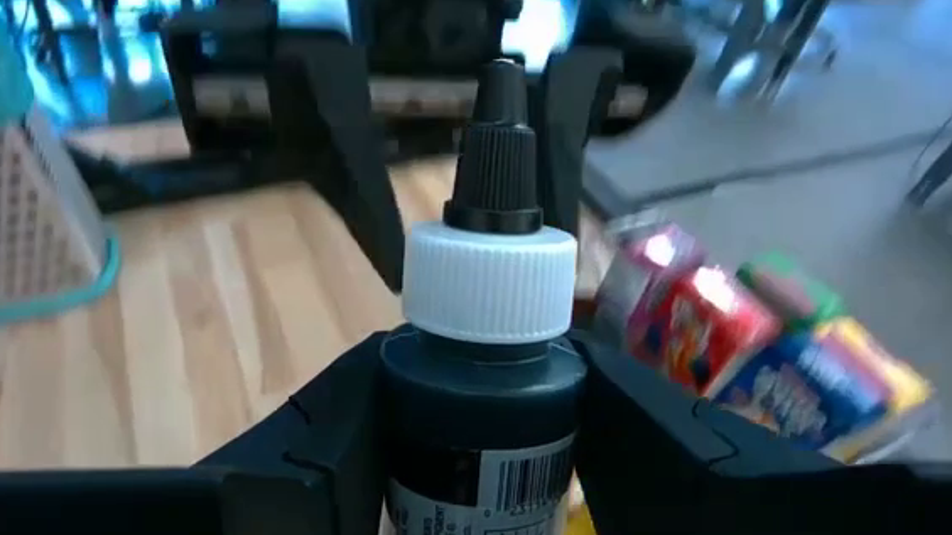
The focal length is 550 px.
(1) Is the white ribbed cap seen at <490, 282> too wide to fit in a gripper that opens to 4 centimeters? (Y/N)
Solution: N
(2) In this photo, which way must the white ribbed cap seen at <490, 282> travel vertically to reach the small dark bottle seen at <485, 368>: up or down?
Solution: down
